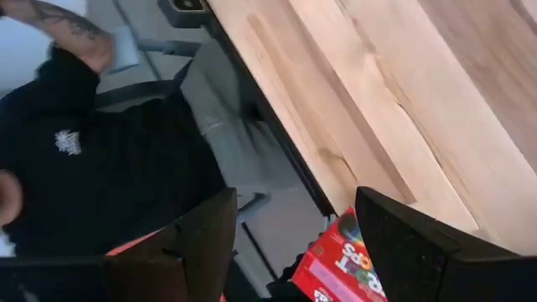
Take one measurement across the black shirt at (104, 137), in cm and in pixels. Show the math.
True span ≈ 41.2 cm
Endpoints: (20, 180), (183, 99)
Span in pixels = √((183 - 20)² + (180 - 99)²) = 182 px
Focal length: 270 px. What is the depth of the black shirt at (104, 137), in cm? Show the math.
Distance = focal length · true span / span in pixels = 270 · 41.2 / 182 = 61.1 cm
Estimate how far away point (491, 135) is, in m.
0.20
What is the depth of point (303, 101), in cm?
30.7
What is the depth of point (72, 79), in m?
0.63
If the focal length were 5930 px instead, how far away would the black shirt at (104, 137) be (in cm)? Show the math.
Distance = focal length · true span / span in pixels = 5930 · 41.2 / 182 = 1342.4 cm
